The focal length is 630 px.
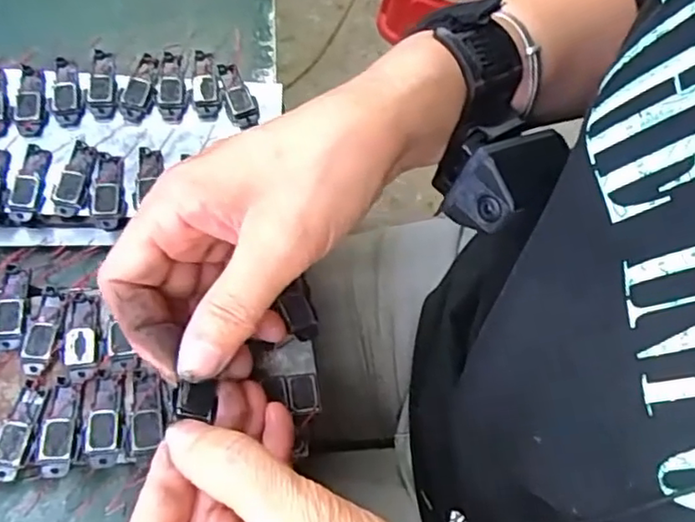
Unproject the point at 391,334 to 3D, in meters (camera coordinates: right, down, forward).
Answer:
(0.031, 0.051, 0.445)

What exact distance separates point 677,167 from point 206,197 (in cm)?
15.3

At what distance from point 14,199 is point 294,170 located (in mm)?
167

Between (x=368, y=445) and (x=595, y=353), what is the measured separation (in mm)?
274

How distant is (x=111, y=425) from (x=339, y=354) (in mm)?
203

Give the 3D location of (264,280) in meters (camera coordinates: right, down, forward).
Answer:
(-0.029, 0.007, 0.222)

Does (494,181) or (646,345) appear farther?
(494,181)

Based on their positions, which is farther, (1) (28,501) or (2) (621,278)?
(1) (28,501)

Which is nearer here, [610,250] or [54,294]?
[610,250]

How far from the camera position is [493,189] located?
0.251 meters

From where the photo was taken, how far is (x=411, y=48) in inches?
9.92

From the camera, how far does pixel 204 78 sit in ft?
1.103

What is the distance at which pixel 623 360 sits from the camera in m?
0.205

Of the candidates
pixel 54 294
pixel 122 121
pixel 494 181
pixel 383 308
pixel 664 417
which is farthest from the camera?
pixel 383 308

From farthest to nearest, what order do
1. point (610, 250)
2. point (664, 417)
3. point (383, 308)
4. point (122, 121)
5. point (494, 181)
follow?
point (383, 308) → point (122, 121) → point (494, 181) → point (610, 250) → point (664, 417)

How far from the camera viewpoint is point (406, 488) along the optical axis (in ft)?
1.362

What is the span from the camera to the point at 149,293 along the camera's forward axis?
0.767 ft

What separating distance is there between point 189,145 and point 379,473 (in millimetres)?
258

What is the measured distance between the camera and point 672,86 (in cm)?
19.2

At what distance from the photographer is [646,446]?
19.6 centimetres

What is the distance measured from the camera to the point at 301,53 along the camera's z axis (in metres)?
1.287

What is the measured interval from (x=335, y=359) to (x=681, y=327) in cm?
28.0

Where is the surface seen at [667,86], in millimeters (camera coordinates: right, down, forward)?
(98, -53, 193)
